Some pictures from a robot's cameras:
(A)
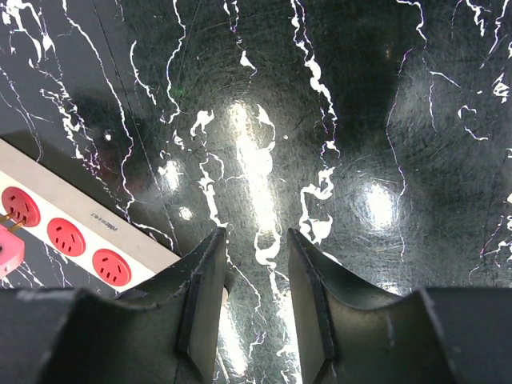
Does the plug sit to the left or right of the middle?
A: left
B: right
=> A: left
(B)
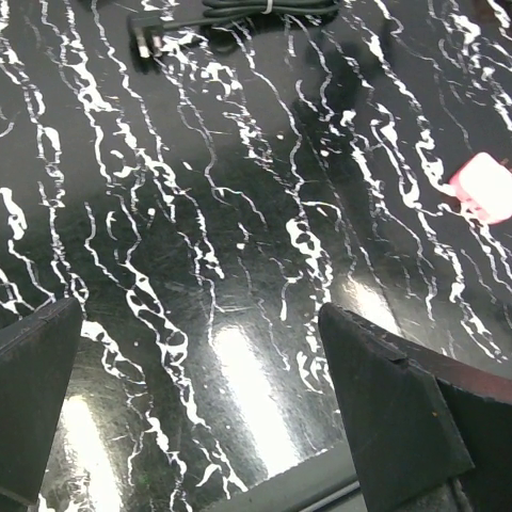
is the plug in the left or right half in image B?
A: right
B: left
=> B: left
